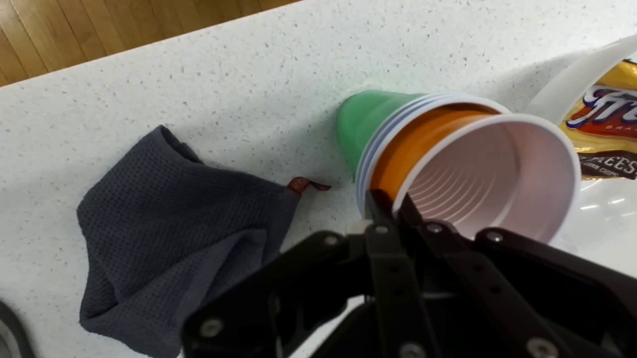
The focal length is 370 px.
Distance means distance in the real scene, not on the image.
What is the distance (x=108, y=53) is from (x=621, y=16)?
1.205 m

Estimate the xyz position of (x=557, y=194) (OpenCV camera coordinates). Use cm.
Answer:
(11.4, 0.7, 17.5)

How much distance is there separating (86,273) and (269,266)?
1.017ft

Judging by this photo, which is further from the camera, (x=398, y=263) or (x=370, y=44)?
(x=370, y=44)

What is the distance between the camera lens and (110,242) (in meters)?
0.287

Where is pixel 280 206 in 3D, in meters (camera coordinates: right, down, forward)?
(-0.035, 0.024, 0.315)

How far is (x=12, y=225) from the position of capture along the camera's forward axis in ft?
1.029

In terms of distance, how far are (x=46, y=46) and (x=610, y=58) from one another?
1344mm

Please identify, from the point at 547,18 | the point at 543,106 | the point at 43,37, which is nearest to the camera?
the point at 543,106

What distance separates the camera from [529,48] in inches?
11.58

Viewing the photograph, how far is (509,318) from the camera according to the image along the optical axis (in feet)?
0.253

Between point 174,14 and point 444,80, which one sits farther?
point 174,14

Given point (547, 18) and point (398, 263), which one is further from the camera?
point (547, 18)

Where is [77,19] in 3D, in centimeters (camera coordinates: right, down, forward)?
(-70.4, -46.4, 105.8)

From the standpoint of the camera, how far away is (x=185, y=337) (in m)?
0.081

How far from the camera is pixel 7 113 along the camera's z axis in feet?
0.915

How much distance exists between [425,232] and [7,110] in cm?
32.2

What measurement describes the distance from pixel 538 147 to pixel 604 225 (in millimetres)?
248

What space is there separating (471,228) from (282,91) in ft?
0.564

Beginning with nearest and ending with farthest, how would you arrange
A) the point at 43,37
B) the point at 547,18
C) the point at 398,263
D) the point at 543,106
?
the point at 398,263 < the point at 543,106 < the point at 547,18 < the point at 43,37

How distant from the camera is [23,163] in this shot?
0.294 m

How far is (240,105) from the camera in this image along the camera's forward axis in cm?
29.1

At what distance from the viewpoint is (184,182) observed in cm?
28.1
